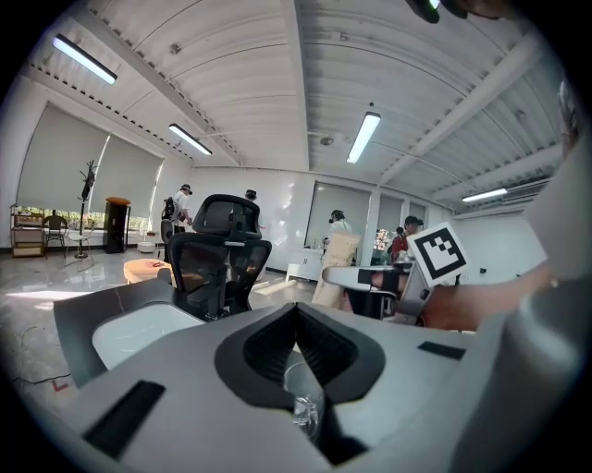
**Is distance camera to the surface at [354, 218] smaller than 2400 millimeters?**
no

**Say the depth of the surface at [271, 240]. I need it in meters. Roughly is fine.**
3.52

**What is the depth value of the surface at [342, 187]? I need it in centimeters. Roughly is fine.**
352

